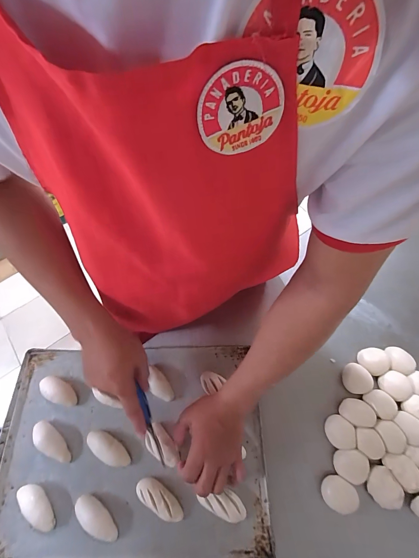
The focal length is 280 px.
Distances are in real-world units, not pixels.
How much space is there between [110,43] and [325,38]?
10.7 centimetres

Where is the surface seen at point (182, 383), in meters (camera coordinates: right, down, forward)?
(-0.053, 0.204, 0.544)

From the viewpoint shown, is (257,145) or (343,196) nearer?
(257,145)

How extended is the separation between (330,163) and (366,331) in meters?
0.488

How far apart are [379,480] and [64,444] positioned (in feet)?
1.770

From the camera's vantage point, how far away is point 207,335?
2.083 feet

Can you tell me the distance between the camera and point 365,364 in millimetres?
535

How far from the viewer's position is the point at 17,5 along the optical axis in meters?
0.139

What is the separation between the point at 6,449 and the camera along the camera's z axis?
0.492 m

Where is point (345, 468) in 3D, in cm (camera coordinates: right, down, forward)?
(22.9, 32.1, 47.2)

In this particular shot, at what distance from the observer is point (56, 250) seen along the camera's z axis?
0.396m

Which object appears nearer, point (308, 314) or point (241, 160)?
point (241, 160)

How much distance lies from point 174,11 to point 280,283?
1.746 ft

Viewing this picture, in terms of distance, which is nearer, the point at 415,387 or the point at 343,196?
the point at 343,196

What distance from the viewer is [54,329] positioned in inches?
58.42

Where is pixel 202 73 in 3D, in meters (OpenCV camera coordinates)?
(-0.004, -0.103, 0.141)

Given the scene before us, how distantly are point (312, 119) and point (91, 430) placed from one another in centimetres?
57.2

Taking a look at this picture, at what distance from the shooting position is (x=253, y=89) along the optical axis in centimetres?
15.1

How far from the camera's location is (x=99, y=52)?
150 mm

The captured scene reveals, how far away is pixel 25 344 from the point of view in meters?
1.467

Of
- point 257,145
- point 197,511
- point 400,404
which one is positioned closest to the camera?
point 257,145

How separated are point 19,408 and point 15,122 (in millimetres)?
525

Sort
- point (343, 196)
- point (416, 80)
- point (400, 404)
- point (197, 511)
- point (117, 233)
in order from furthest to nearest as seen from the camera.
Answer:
point (400, 404) → point (197, 511) → point (117, 233) → point (343, 196) → point (416, 80)
